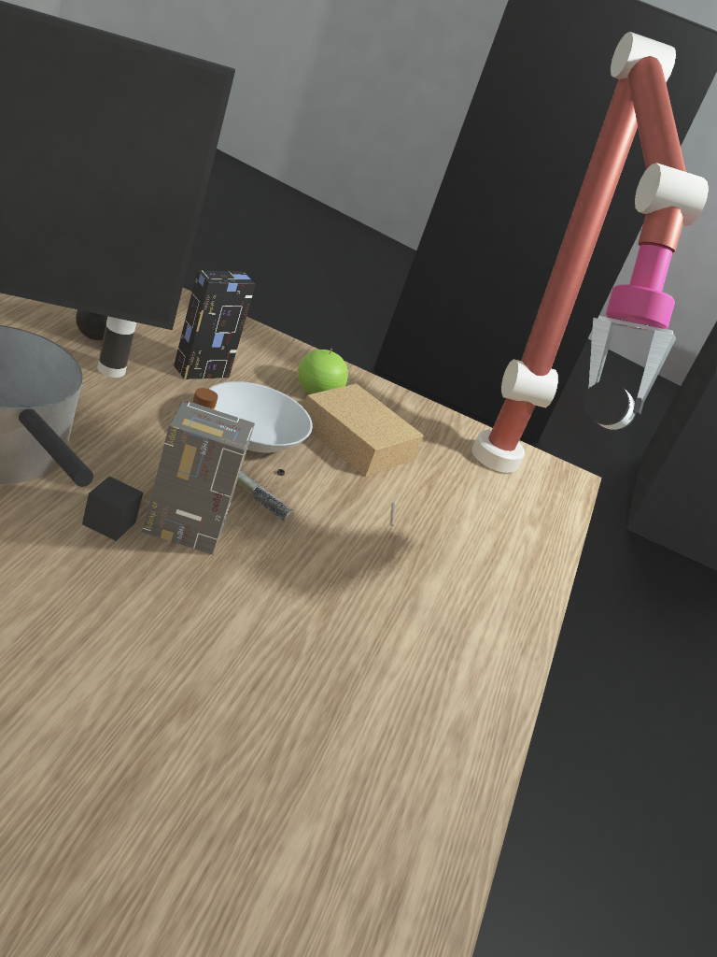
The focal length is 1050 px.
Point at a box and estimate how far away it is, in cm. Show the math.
Pixel: (361, 429)
Opposite edges: (314, 393), (404, 463)
Span in the image = √((404 − 314)² + (463 − 393)²) = 114 px
True span ≈ 17.8 cm
Distance = focal length × true span / span in the image = 1050 × 17.8 / 114 = 163.9 cm
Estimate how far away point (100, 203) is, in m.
1.406
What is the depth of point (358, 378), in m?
1.852
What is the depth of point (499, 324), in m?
3.250
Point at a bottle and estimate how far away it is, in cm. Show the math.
Pixel: (116, 347)
Opposite edges: (101, 345), (130, 350)
Span in the image = √((130 − 101)² + (350 − 345)²) = 29 px
True span ≈ 4.2 cm
Distance = focal length × true span / span in the image = 1050 × 4.2 / 29 = 152.1 cm
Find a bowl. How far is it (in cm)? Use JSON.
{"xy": [266, 414], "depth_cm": 163.1}
